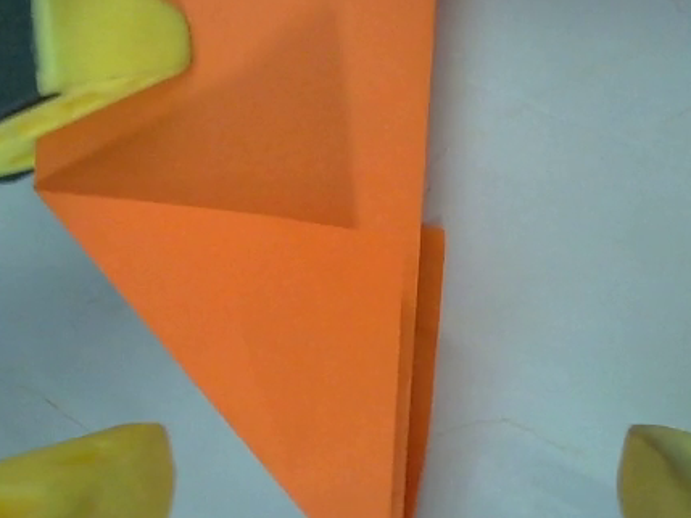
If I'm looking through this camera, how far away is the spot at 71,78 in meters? 0.140 meters
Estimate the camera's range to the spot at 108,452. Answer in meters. 0.083 meters
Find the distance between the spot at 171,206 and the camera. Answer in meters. 0.156 meters
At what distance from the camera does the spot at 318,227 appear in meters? 0.153 meters
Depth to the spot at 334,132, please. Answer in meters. 0.154 meters
